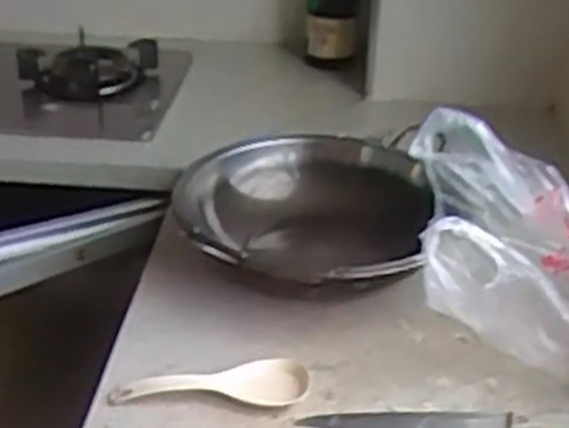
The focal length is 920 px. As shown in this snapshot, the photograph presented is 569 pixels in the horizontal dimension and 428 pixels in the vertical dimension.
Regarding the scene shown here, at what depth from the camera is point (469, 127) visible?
100.1 centimetres

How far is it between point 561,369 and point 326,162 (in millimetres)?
426

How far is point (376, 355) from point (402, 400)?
71 millimetres

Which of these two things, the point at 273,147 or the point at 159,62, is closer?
the point at 273,147

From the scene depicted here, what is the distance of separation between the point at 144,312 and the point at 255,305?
12.6 cm

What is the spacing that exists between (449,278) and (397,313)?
0.129 m

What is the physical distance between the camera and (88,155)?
1419 mm

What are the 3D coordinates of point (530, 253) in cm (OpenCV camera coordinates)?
(24.9, 4.0, 92.8)

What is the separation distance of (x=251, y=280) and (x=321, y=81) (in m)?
0.877

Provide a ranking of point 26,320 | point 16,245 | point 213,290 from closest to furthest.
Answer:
point 213,290 < point 16,245 < point 26,320

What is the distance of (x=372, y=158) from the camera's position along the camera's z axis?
1203 mm

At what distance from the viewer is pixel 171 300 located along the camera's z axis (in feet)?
3.335

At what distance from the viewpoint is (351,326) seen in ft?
3.297

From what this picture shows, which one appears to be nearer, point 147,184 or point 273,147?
point 273,147

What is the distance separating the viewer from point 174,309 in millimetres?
1018

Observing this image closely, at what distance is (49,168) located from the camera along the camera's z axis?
139.9 cm

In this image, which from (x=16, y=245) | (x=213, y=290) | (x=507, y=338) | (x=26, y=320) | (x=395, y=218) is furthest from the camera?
(x=26, y=320)

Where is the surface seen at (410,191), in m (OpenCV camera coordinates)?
(0.161, -0.029, 1.173)

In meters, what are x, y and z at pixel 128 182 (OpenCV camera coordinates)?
(-0.239, -0.047, 1.407)

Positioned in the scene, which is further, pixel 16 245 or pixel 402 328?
pixel 16 245

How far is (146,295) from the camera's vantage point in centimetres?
100.9

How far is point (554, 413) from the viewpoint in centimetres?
86.1

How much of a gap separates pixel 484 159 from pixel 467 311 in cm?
17.9
